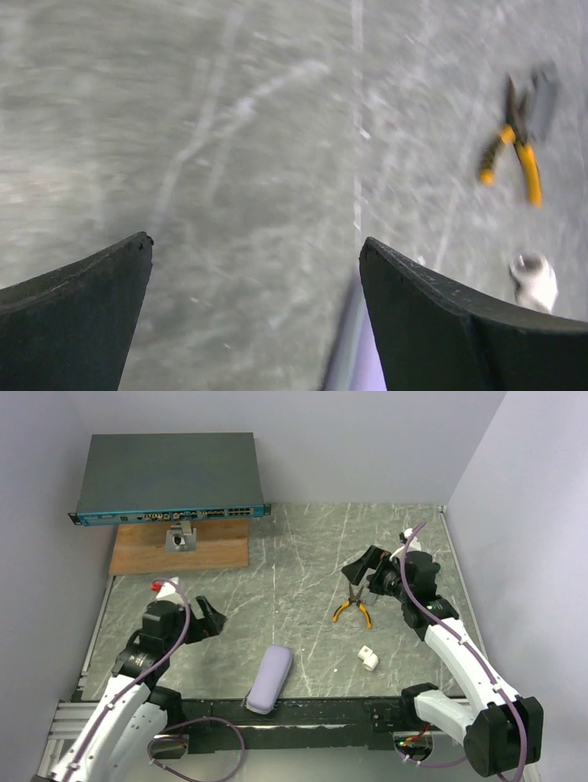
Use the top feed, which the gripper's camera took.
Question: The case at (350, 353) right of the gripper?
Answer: yep

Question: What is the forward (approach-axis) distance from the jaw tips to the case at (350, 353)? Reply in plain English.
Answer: Projected onto the approach axis, the distance from the fingertips to the case at (350, 353) comes to 12 mm.

